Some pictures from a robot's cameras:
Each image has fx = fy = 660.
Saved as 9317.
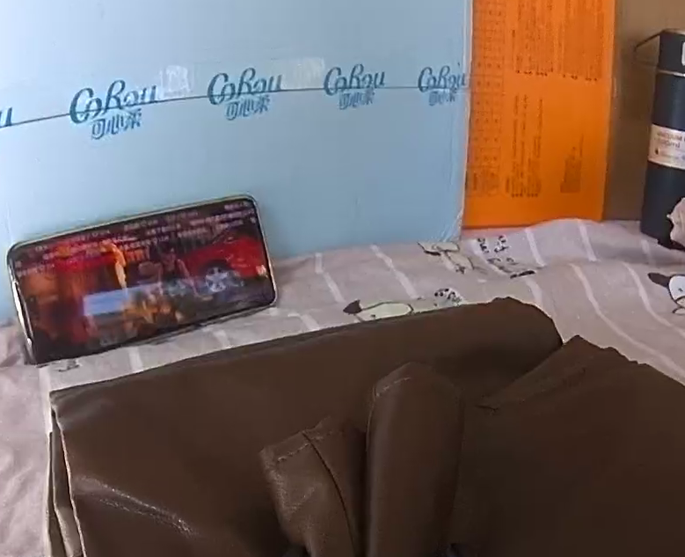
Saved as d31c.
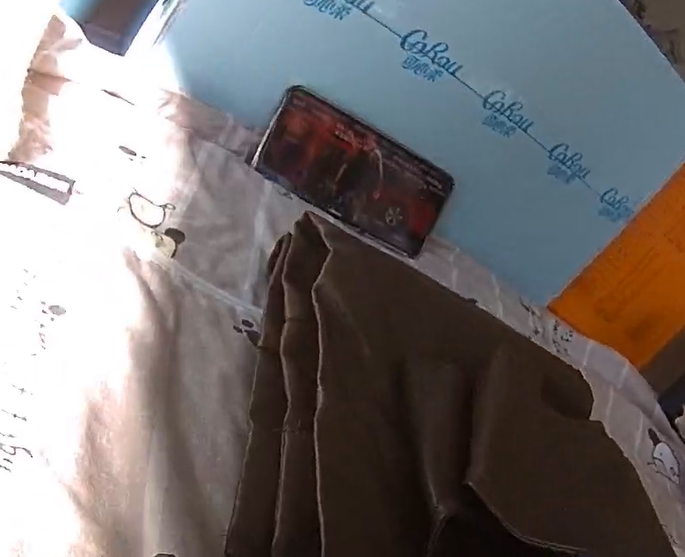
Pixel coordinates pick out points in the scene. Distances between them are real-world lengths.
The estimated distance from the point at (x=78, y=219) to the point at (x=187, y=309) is 6 cm.
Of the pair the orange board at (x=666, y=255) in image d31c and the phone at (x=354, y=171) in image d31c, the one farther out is the orange board.
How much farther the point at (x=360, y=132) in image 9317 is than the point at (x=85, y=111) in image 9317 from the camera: 12 cm.
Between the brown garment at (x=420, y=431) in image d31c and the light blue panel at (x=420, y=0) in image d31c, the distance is 30 cm.
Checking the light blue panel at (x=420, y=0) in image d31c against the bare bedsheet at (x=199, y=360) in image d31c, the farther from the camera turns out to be the light blue panel.
